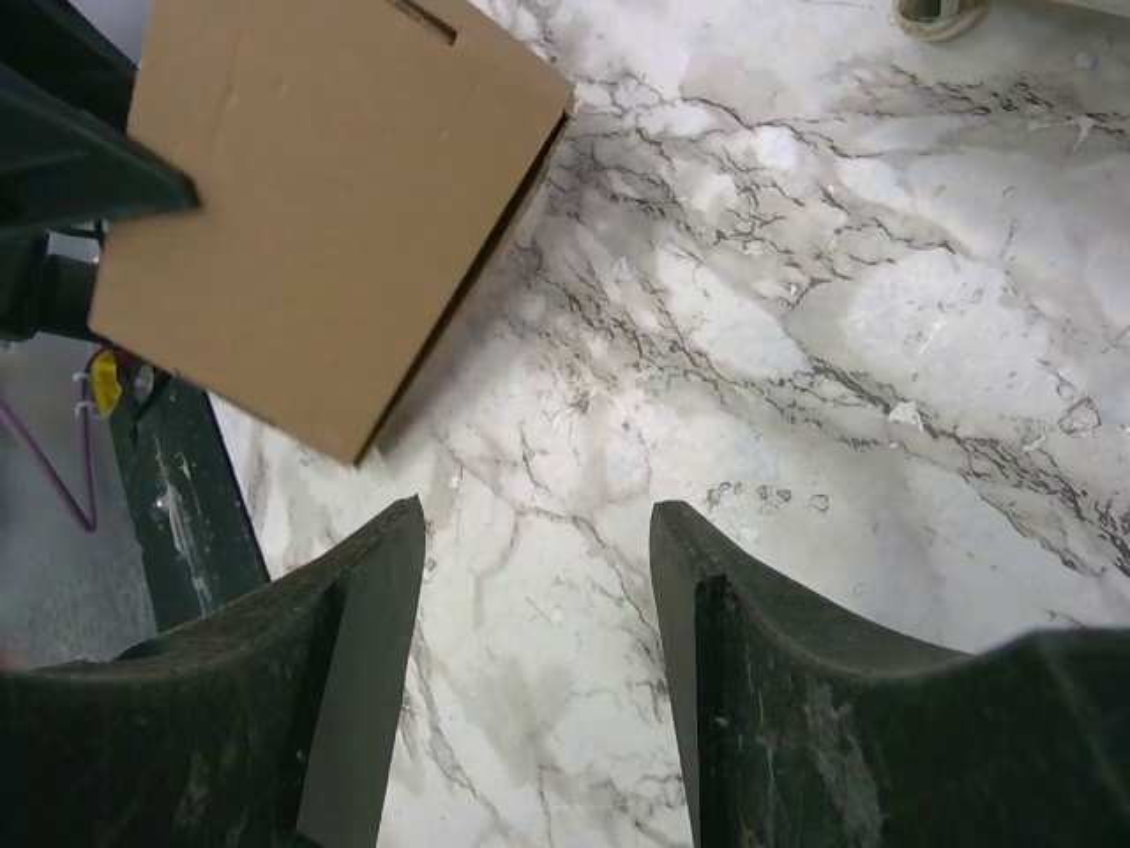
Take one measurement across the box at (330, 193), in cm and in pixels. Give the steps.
Actual size: about 13.7 cm
Edges: (136, 90), (481, 273)
Size in pixels = sqrt((481 - 136)^2 + (273 - 90)^2) = 391 px
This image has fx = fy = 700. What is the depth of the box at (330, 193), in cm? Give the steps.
Depth = focal length * actual size / size in pixels = 700 * 13.7 / 391 = 24.5 cm
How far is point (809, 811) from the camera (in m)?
0.065
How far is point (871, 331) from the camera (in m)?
0.218
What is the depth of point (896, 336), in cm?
21.3
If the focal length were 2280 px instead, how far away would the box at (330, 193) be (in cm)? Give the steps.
Depth = focal length * actual size / size in pixels = 2280 * 13.7 / 391 = 79.9 cm
